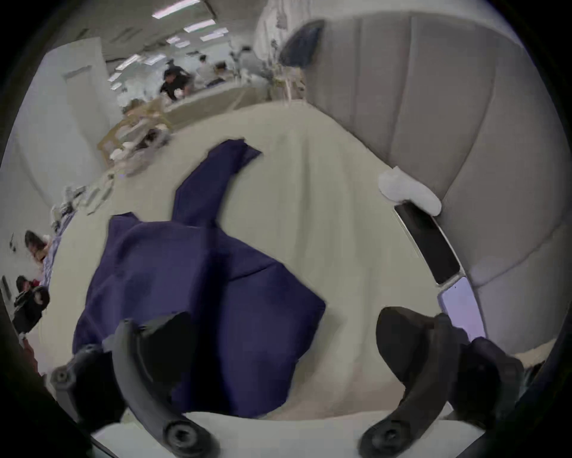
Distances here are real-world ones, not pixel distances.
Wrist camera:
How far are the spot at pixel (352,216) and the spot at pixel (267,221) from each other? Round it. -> Looks like 12 cm.
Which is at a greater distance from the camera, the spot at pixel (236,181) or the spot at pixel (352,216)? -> It's the spot at pixel (236,181).
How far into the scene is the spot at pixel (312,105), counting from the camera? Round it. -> I'd estimate 50 cm.
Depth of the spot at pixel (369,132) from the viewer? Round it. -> Its depth is about 35 cm.
